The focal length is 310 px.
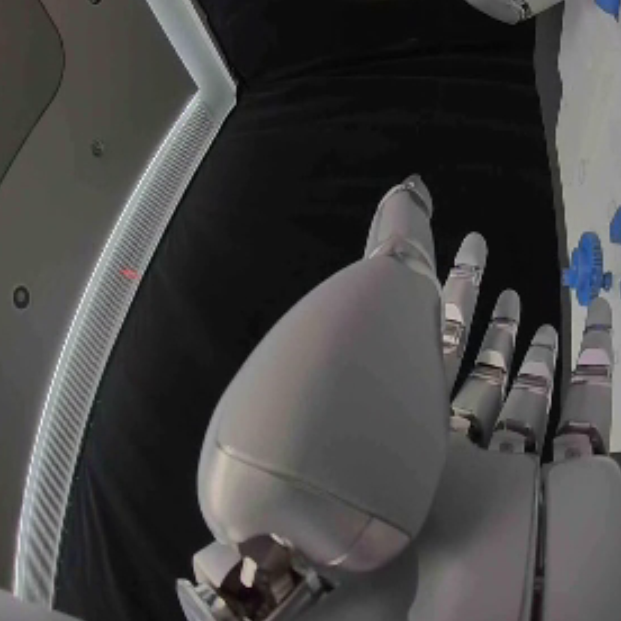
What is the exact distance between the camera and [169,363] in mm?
1199

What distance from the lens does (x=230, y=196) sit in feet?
4.43

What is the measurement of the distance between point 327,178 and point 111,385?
1.32 meters

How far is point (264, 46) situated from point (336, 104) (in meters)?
0.65

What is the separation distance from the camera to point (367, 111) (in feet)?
3.53

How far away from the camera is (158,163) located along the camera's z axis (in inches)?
58.73

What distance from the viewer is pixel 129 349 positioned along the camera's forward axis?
4.599 ft

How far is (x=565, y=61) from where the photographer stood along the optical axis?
218mm

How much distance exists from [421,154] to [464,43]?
48.1 cm

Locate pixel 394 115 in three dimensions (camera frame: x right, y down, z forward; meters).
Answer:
(0.298, -0.575, 0.996)

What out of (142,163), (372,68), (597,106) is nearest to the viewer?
(597,106)

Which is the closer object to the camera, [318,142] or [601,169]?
[601,169]

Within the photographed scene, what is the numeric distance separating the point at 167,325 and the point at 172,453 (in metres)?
0.44

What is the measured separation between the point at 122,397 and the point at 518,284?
159.4 cm

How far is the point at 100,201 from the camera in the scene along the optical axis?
1.31m

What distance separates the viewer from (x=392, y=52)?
1104 mm

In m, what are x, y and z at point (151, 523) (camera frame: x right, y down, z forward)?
(-0.618, 0.652, 1.021)

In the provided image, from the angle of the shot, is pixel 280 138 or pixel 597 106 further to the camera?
pixel 280 138

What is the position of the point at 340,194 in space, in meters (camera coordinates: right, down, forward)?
(0.098, -0.316, 1.005)

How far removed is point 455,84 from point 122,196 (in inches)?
63.40

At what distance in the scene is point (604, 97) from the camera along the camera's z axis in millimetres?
144

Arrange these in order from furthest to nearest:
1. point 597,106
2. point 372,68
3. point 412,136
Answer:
point 372,68
point 412,136
point 597,106
